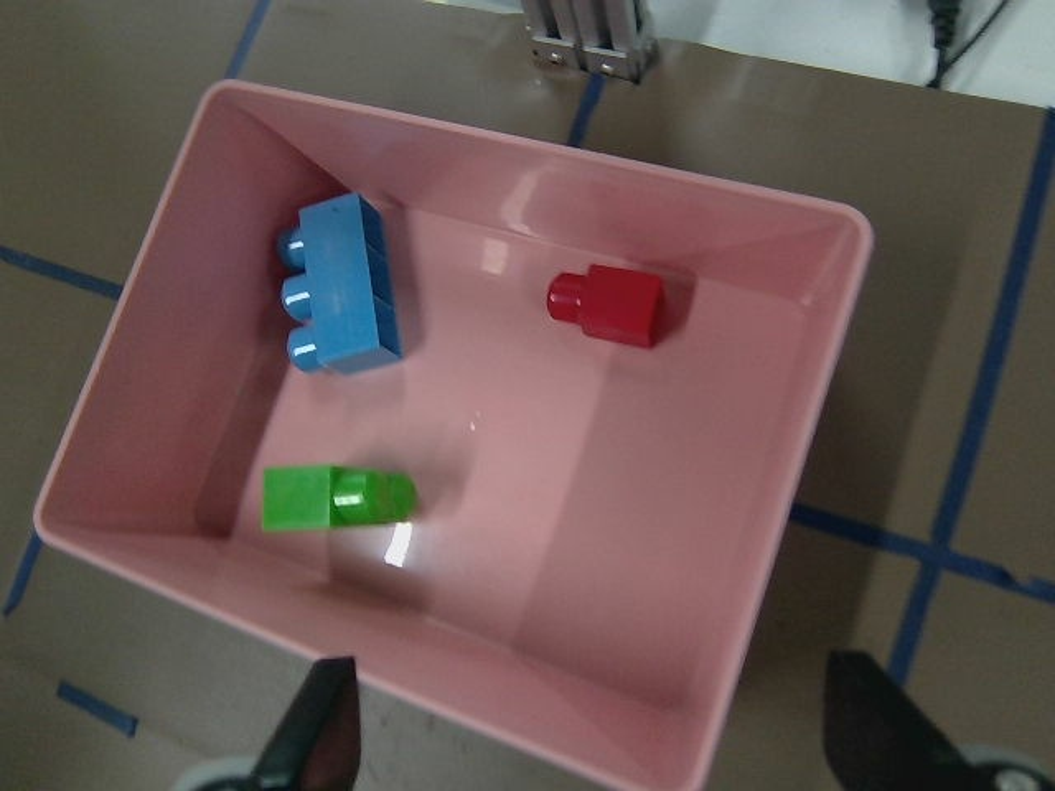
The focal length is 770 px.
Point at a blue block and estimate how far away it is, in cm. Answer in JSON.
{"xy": [342, 289], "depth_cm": 42.8}
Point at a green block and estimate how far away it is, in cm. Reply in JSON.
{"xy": [305, 498], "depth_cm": 38.6}
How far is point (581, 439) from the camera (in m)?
0.414
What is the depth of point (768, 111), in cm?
42.0
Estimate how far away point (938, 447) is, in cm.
37.8
